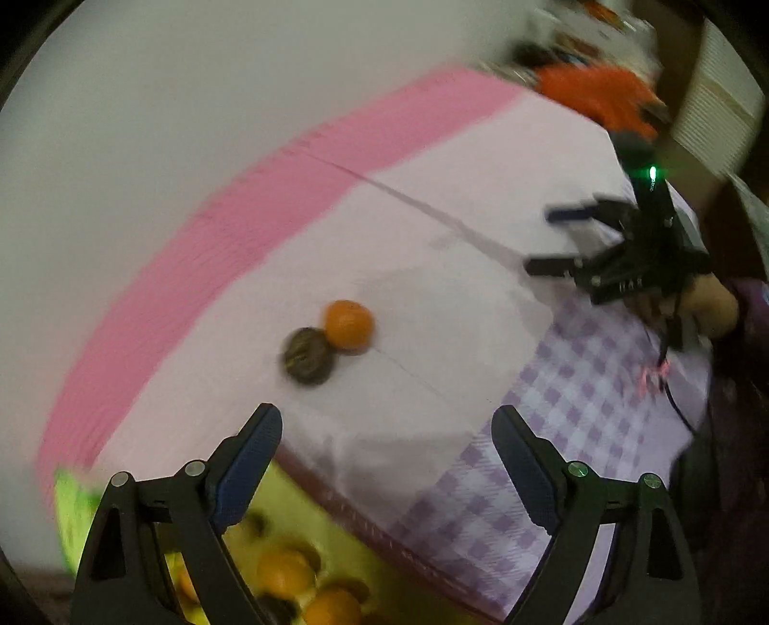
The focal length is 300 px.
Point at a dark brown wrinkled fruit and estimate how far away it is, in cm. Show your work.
Location: (308, 356)
Edge pixels: (301, 383), (318, 328)
Size in pixels = √((318 - 301)² + (383 - 328)²) = 58 px
Real size ≈ 4.1 cm
Depth = focal length × real size / size in pixels = 300 × 4.1 / 58 = 21.2 cm
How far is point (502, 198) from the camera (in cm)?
29.5
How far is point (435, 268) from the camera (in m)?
0.256
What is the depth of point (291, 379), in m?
0.220
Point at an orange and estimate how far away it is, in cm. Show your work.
Location: (348, 322)
Edge pixels: (324, 325), (374, 325)
Size in pixels = 374 - 324 = 50 px
Real size ≈ 3.6 cm
Depth = focal length × real size / size in pixels = 300 × 3.6 / 50 = 21.6 cm
